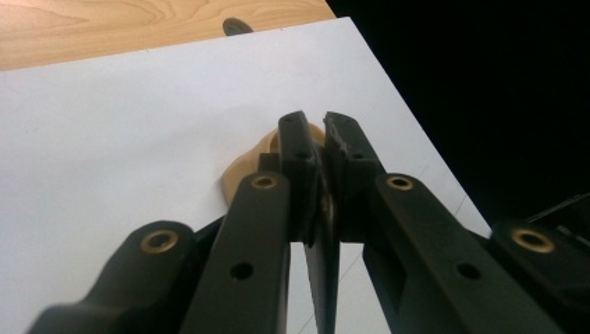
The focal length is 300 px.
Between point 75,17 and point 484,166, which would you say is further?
point 484,166

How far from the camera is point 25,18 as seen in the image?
0.833ft

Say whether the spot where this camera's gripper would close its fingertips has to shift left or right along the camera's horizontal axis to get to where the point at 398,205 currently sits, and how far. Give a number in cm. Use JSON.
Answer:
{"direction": "right", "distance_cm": 2.0}

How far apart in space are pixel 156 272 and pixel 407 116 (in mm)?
543

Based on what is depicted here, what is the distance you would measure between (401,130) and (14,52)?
0.485 m

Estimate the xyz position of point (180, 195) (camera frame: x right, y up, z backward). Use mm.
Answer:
(-97, -24, -255)

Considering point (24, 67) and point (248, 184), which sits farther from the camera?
point (24, 67)

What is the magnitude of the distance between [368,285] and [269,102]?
0.783 feet

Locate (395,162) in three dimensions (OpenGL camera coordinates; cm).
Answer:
(15.4, 0.8, -46.3)

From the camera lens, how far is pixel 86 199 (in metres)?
0.215

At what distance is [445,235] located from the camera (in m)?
0.062

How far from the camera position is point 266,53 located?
1.259ft

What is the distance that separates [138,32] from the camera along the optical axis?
311 millimetres

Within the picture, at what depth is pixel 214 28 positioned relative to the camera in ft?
1.230

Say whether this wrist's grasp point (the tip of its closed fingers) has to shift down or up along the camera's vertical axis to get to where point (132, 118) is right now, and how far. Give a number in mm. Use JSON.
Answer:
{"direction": "up", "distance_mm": 36}

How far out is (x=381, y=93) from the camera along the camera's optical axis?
1.694 feet

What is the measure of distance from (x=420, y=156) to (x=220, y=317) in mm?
522

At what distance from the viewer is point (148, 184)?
0.243 m

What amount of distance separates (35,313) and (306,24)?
17.82 inches

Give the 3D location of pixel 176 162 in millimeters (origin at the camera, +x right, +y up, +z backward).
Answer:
(-104, 4, -263)

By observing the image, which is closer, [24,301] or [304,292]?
[24,301]

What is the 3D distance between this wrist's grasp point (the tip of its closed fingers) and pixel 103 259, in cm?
18.3

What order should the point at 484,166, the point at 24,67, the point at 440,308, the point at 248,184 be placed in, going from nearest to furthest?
the point at 440,308 < the point at 248,184 < the point at 24,67 < the point at 484,166

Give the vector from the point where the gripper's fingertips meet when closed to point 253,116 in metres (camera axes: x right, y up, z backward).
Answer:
(-0.050, 0.052, -0.227)

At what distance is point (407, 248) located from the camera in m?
0.062

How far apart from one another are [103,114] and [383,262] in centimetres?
25.1

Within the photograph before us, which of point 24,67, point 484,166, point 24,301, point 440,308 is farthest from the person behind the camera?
point 484,166
